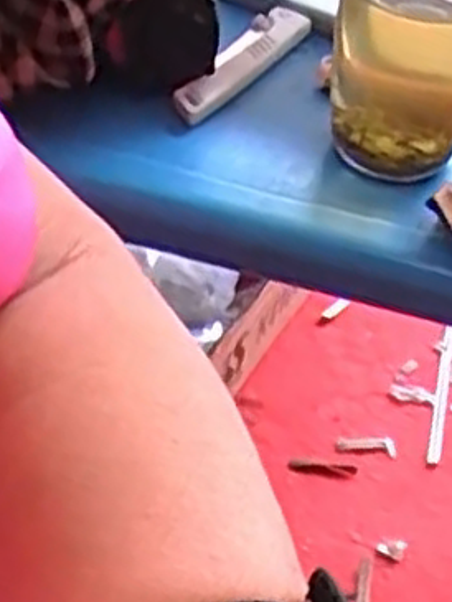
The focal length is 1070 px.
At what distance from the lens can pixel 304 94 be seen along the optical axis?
1.958ft

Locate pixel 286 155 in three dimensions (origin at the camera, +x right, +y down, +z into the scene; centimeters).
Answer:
(3.1, -7.4, 55.4)

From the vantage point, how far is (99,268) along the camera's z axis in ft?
0.898

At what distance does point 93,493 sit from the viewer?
0.226 metres

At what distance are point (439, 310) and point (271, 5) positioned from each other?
0.216 m

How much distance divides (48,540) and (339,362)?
88.4 cm

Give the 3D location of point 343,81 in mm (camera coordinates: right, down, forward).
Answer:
(62, -114, 561)

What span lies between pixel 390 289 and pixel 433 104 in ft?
0.356

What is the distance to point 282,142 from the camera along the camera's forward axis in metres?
0.564

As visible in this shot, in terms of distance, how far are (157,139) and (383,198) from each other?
0.118 metres

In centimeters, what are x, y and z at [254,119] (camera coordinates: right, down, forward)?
(1.6, -9.7, 58.0)

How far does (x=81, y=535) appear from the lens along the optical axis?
0.223m

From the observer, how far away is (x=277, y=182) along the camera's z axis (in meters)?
0.537

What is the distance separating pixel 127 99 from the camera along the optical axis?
0.572m

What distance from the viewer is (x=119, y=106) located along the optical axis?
569mm

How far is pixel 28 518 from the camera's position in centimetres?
22.7
